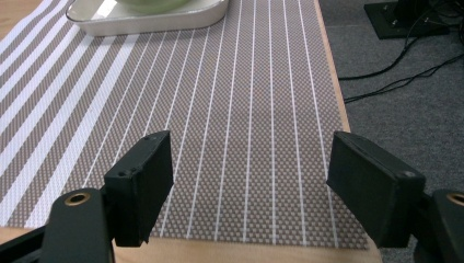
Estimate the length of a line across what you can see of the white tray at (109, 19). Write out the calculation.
Actual size ≈ 13.6 cm
Edges: (68, 18), (221, 18)
Apparent size = 221 - 68 = 153 px
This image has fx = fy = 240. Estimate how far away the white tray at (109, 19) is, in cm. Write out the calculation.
Depth = focal length · actual size / apparent size = 240 · 13.6 / 153 = 21.3 cm
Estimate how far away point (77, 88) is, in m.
0.181
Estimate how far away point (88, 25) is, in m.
0.206
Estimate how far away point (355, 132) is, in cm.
89.0
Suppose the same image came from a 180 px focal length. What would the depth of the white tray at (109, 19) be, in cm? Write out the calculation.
Depth = focal length · actual size / apparent size = 180 · 13.6 / 153 = 16.0 cm
